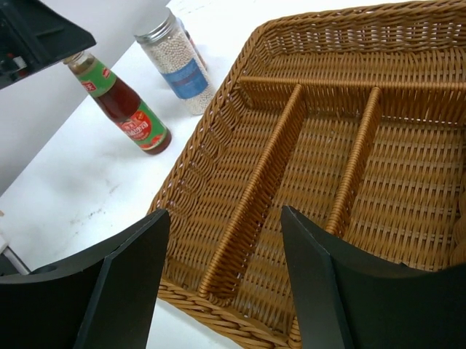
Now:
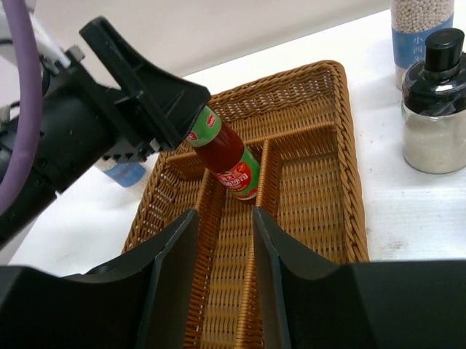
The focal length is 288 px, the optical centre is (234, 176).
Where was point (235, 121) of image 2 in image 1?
[327, 53]
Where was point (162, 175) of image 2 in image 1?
[229, 96]
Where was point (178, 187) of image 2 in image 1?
[241, 114]
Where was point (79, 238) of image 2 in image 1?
[119, 139]
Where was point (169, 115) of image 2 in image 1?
moved
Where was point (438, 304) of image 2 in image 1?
on the gripper
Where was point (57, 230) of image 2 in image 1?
[97, 125]
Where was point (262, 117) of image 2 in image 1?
[364, 57]
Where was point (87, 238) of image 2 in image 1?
[127, 142]
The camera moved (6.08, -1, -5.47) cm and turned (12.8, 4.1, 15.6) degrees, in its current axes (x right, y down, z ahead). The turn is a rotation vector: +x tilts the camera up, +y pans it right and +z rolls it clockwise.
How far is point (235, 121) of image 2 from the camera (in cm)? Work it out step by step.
In image 1: (327, 53)
Lens distortion: small
With the camera's turn undone = (327, 53) rotated by (-12.8, -4.1, -15.6) degrees = (274, 109)
Disparity in x = 274 - 235 = 39 px
Pixels from centre = 274 - 234 = 40 px
Depth = (focal length * move right - pixels from centre * move ahead) / disparity = (288 * 6.08 - 40 * (-5.47)) / 39 = (1751.04 - (-218.8)) / 39 = 1969.84 / 39 = 50.5 cm
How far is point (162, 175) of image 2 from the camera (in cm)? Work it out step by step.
In image 1: (229, 96)
Lens distortion: small
With the camera's turn undone = (229, 96) rotated by (-12.8, -4.1, -15.6) degrees = (197, 168)
Disparity in x = 197 - 162 = 35 px
Pixels from centre = 197 - 234 = -37 px
Depth = (focal length * move right - pixels from centre * move ahead) / disparity = (288 * 6.08 - (-37) * (-5.47)) / 35 = (1751.04 - 202.39) / 35 = 1548.65 / 35 = 44.2 cm
